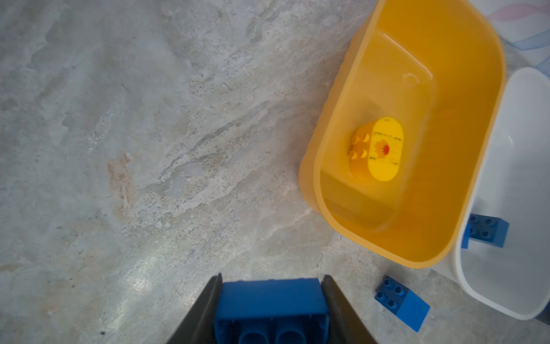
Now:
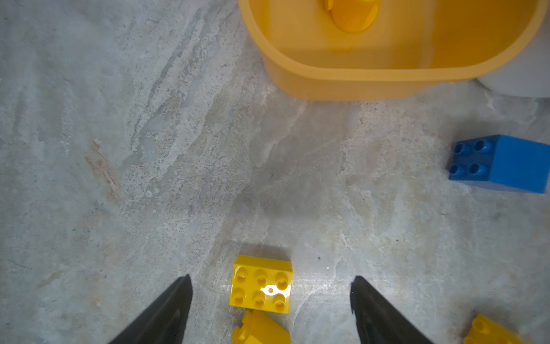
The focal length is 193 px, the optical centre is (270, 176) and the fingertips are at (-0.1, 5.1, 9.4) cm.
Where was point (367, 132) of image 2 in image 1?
[341, 247]
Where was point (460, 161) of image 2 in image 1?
[384, 291]
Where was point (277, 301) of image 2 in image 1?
out of view
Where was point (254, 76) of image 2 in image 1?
[285, 171]
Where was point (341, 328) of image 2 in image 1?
out of view
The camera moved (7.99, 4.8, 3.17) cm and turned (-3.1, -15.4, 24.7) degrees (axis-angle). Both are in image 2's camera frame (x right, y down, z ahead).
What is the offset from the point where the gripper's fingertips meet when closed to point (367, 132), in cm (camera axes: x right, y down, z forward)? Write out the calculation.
In image 1: (341, 247)
Lens distortion: small
Without the rotation = (341, 247) rotated by (3.1, 15.4, -24.7) degrees = (431, 193)
Disparity in x = 431 - 367 = 64 px
Pixels from centre = 431 - 270 = 161 px
Depth = (focal length * move right - pixels from centre * move ahead) / disparity = (193 * 7.99 - 161 * 3.17) / 64 = (1542.07 - 510.37) / 64 = 1031.7 / 64 = 16.1 cm
Right of the camera: about 8.1 cm
Down from the camera: about -3.4 cm
Offset = (right, down, depth) - fingertips = (8.1, -3.4, 16.1) - (-0.1, 5.1, 9.4) = (8.2, -8.5, 6.7) cm
Between the fingers? no
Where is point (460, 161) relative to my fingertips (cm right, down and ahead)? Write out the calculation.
In image 1: (384, 291)
Lens distortion: small, but non-square pixels can throw off triangulation
Depth by eye: about 15.8 cm
Right of the camera = (x - centre x) * depth / focal length = (460 - 270) * 15.8 / 193 = 15.6 cm
Down from the camera = (y - centre y) * depth / focal length = (161 - 176) * 15.8 / 193 = -1.2 cm
Offset = (right, down, depth) - fingertips = (15.6, -1.2, 15.8) - (-0.1, 5.1, 9.4) = (15.7, -6.3, 6.4) cm
Between the fingers? no
